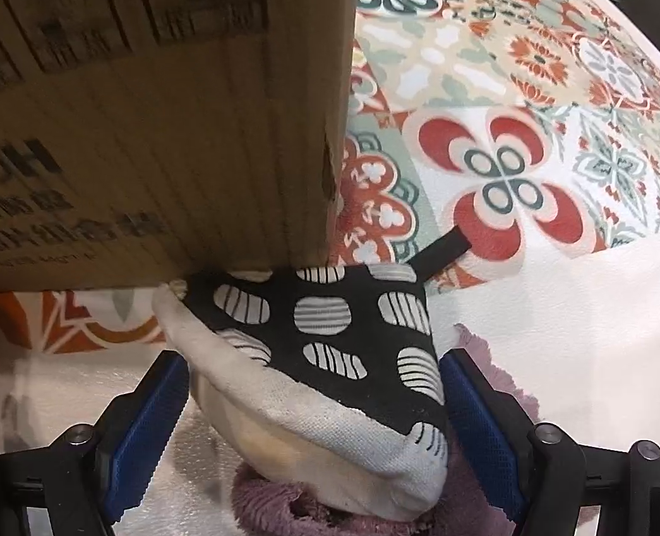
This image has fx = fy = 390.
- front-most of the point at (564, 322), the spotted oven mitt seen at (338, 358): the spotted oven mitt seen at (338, 358)
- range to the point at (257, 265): 131mm
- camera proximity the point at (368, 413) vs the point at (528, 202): the point at (368, 413)
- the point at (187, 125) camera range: 70mm
